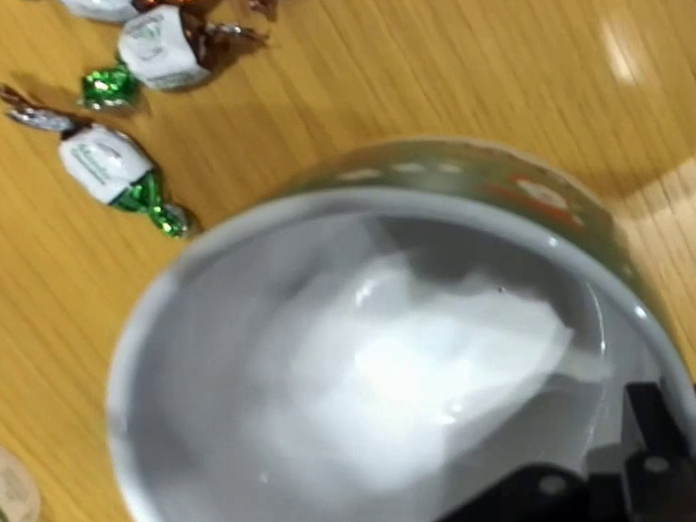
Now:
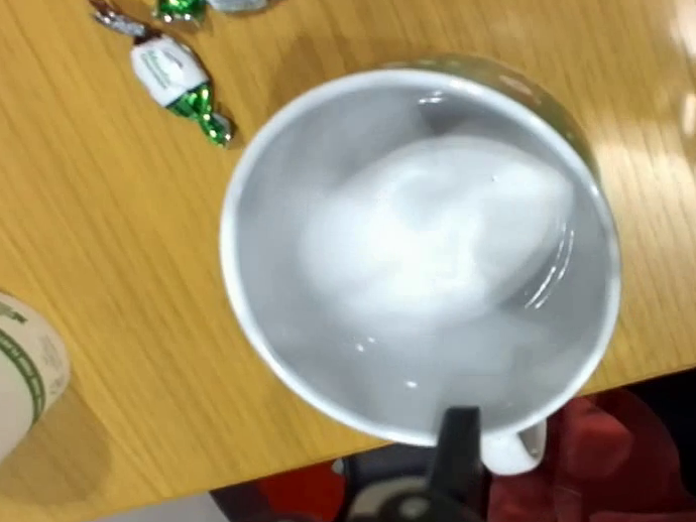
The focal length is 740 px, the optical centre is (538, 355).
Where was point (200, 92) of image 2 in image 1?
[145, 182]
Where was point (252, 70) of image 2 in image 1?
[202, 149]
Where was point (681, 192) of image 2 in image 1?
out of view
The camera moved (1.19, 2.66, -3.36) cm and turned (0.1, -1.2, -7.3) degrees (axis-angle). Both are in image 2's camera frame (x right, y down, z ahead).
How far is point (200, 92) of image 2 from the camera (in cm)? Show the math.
Same point in image 1: (145, 182)
Lens distortion: small
Corrected for the turn = (145, 182) rotated by (-0.1, 1.2, 7.3) degrees = (189, 138)
Parallax in y = 138 - 92 = 46 px
Pixels from centre = 138 - 355 = -217 px
Depth = (focal length * move down - pixels from centre * move ahead) / parallax = (740 * 2.66 - (-217) * (-3.36)) / 46 = (1968.4 - 729.12) / 46 = 1239.28 / 46 = 26.9 cm
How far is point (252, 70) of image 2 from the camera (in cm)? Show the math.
Same point in image 1: (202, 149)
Lens distortion: small
Corrected for the turn = (202, 149) rotated by (-0.1, 1.2, 7.3) degrees = (249, 113)
Parallax in y = 113 - 70 = 43 px
Pixels from centre = 113 - 355 = -242 px
Depth = (focal length * move down - pixels from centre * move ahead) / parallax = (740 * 2.66 - (-242) * (-3.36)) / 43 = (1968.4 - 813.12) / 43 = 1155.28 / 43 = 26.9 cm
